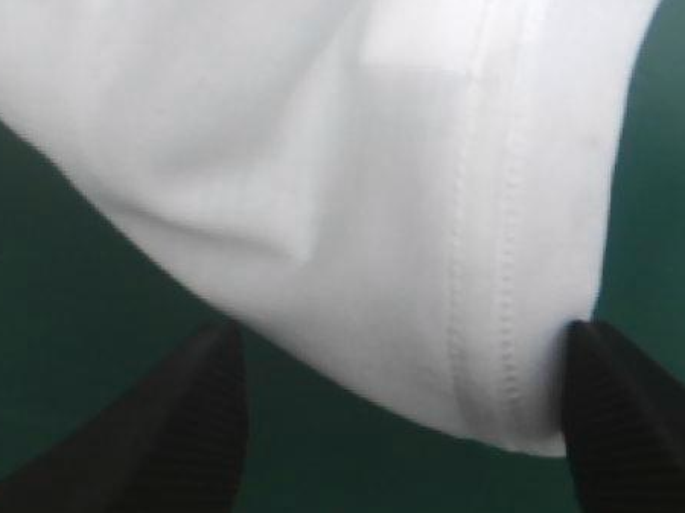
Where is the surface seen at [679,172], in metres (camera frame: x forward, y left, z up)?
(0.127, -0.058, 0.014)

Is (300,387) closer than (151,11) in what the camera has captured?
No

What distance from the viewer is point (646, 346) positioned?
0.140 meters

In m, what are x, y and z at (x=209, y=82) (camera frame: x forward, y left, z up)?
(0.117, 0.021, 0.027)

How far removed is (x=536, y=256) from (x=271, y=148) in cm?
4.4

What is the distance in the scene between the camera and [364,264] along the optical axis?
0.384ft

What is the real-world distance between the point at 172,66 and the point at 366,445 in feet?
0.285

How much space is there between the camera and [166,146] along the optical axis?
0.122m

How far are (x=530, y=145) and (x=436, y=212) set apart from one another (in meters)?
0.017

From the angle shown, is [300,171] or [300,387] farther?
[300,387]

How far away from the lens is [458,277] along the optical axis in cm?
11.1

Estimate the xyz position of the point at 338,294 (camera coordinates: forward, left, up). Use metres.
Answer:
(0.121, 0.001, -0.006)

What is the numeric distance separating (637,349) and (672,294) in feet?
0.112

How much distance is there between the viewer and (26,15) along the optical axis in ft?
0.393

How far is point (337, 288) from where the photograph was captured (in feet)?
0.395

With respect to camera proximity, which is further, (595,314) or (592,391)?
(595,314)

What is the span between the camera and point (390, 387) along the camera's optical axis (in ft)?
0.416

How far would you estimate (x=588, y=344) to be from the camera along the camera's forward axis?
0.358 feet

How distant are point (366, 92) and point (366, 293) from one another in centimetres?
3.1

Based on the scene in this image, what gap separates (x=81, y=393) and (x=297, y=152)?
0.086 metres

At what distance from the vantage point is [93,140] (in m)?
0.126
